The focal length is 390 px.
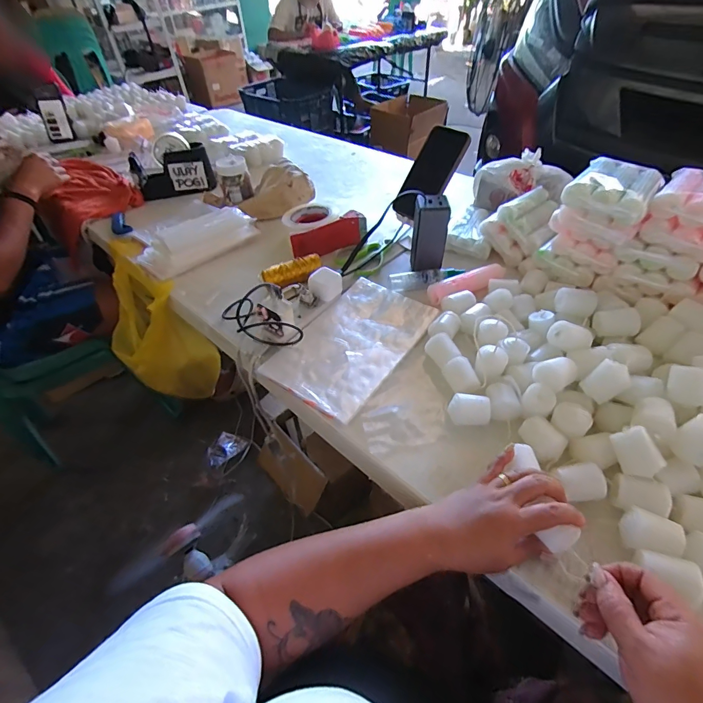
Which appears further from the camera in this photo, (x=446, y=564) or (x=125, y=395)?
(x=125, y=395)

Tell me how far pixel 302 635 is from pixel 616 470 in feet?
1.168

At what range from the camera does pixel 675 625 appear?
265mm

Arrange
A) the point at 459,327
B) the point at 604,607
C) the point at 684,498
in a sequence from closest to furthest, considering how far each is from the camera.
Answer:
the point at 604,607 → the point at 684,498 → the point at 459,327

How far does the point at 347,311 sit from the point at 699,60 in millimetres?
1005

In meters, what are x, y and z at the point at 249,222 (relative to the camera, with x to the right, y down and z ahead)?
(-0.215, -0.271, 0.817)

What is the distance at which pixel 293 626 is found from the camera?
32.8cm

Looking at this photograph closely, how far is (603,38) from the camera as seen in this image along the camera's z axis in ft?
3.266

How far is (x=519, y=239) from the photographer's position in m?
0.691

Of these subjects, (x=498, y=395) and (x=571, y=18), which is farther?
(x=571, y=18)

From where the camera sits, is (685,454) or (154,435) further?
(154,435)

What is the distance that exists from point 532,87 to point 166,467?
1.725 meters

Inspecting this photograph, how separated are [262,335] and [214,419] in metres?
0.924

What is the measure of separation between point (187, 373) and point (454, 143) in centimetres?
71.5

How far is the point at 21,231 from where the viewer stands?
88.5 centimetres

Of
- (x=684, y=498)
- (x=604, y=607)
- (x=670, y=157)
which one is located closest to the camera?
(x=604, y=607)

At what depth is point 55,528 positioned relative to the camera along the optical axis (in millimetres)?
1190

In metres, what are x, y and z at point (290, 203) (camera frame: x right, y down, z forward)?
(-0.140, -0.340, 0.893)

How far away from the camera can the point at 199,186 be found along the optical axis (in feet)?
3.393

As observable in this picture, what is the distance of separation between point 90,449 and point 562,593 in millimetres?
1456

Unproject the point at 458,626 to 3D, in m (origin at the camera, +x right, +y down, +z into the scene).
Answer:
(0.146, 0.376, 0.529)

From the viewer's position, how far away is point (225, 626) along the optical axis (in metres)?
0.294

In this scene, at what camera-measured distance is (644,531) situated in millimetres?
356
